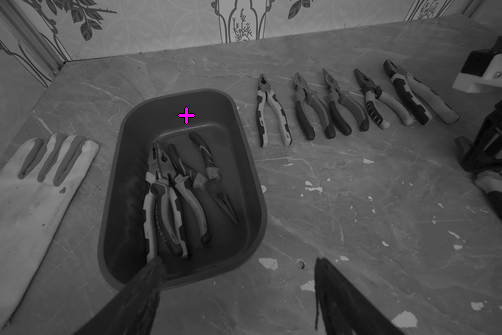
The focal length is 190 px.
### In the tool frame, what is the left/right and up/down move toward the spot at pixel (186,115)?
Left by 0.083 m; up by 0.011 m.

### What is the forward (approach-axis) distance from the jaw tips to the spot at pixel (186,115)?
0.251 m.

